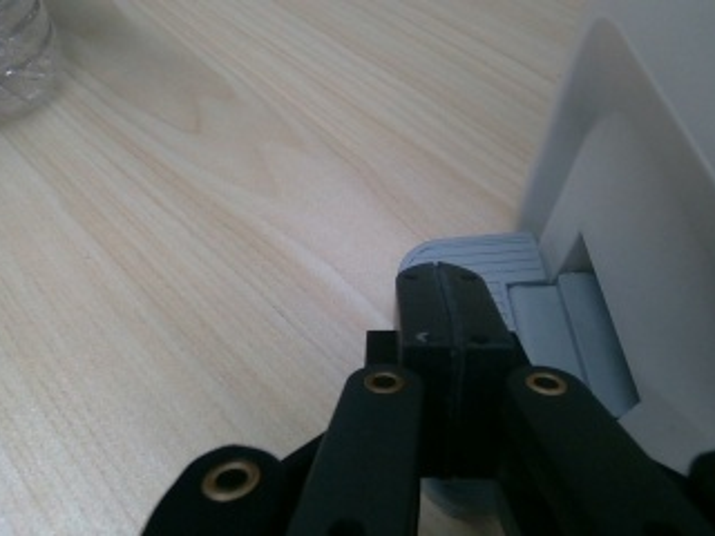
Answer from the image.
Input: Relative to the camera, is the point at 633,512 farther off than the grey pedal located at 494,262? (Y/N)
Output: N
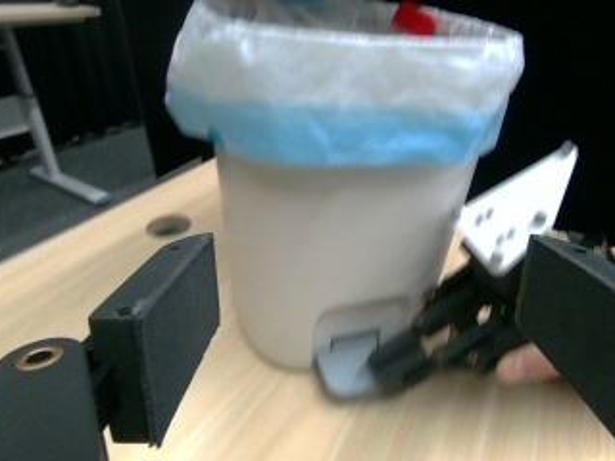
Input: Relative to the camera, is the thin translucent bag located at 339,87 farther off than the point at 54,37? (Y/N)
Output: N
